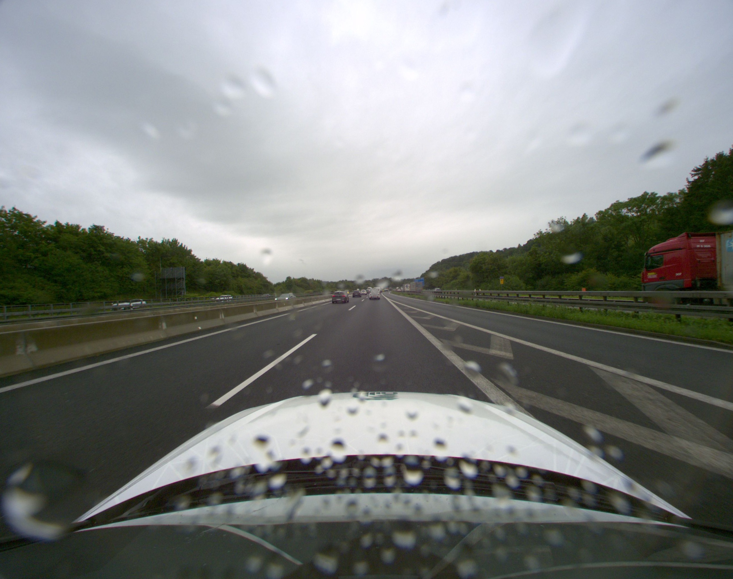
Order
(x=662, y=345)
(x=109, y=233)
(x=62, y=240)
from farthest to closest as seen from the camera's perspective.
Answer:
(x=109, y=233), (x=62, y=240), (x=662, y=345)

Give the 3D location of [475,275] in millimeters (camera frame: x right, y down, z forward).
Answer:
(25500, -2966, 67594)

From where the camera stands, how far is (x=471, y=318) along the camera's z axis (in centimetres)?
1416

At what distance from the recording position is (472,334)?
918cm

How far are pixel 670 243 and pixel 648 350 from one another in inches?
521

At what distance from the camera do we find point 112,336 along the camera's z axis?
7.48m

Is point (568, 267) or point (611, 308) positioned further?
point (568, 267)

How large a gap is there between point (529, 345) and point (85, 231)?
221ft

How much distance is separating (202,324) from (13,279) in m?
44.8

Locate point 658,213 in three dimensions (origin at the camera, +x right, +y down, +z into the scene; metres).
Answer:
(65.60, -16.74, 62.67)

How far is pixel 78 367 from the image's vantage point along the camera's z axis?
581 centimetres

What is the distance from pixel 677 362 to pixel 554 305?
845 cm

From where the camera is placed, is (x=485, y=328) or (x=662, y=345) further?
(x=485, y=328)

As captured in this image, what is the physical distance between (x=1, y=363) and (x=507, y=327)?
530 inches

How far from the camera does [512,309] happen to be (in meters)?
17.1

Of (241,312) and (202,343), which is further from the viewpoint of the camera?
(241,312)

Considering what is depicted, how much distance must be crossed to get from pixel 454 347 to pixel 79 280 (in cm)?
5580

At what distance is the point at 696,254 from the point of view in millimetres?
13524

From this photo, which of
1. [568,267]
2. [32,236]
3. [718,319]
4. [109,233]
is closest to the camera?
[718,319]

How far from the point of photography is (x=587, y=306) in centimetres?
1241

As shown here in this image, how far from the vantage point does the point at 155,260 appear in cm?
6049

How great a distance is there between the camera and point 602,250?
60.7 meters

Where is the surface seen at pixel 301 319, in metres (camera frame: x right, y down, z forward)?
(-3.95, 1.71, 15.31)
